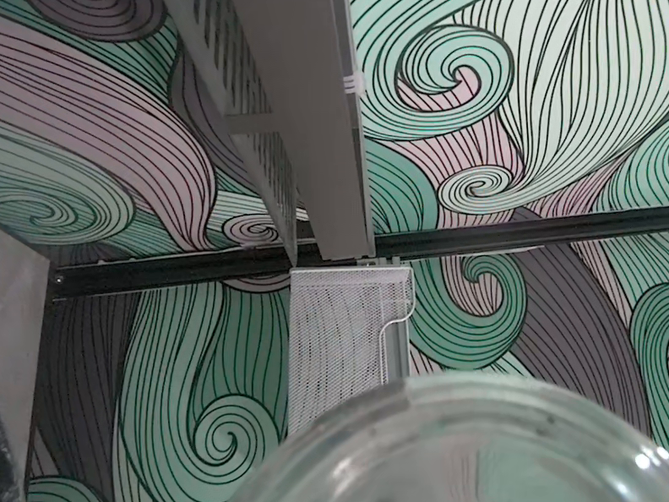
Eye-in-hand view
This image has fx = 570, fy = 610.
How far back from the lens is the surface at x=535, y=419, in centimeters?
7.9cm.
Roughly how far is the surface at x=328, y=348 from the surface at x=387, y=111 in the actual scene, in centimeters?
28.2cm.
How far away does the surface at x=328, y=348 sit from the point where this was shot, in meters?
0.696m.
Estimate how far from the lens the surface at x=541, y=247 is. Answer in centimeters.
79.4cm.
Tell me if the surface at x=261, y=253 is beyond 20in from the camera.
Yes.
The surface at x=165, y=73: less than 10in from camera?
No.
